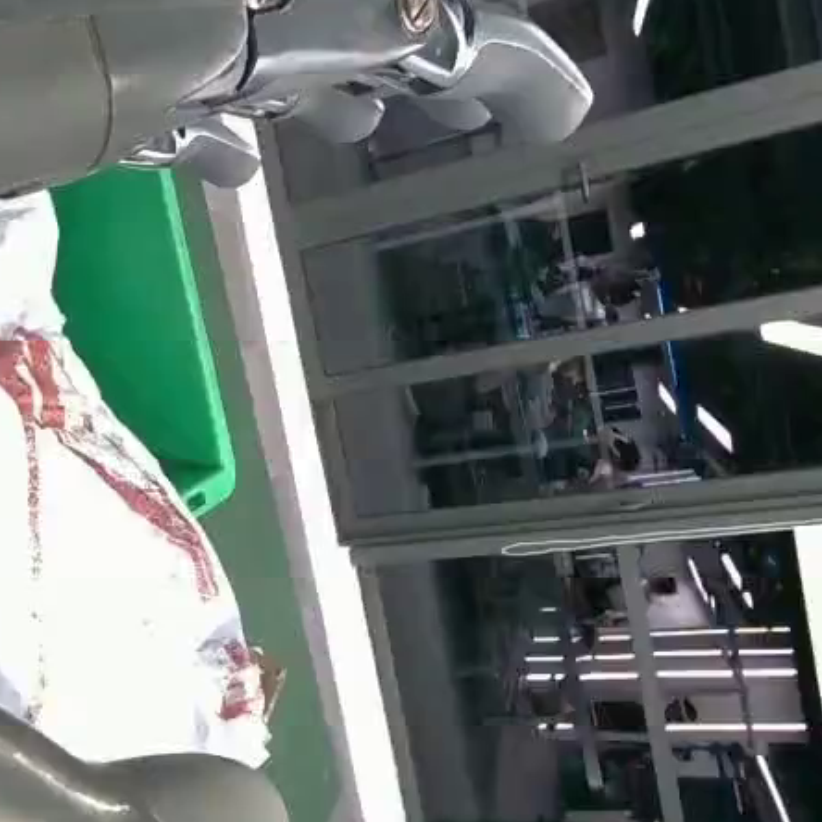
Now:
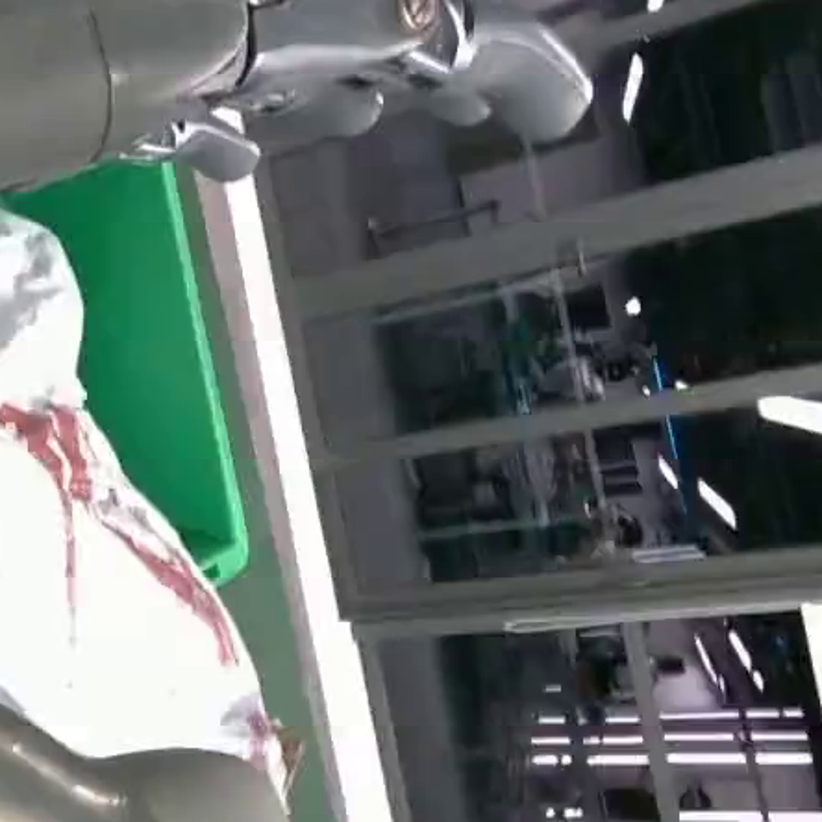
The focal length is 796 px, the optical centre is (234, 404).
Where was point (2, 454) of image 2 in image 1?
out of view
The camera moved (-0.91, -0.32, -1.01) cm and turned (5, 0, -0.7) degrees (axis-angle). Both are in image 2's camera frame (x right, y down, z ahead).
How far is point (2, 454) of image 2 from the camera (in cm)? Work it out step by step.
In image 1: out of view, so can't triangulate
Estimated depth ≈ 23.4 cm
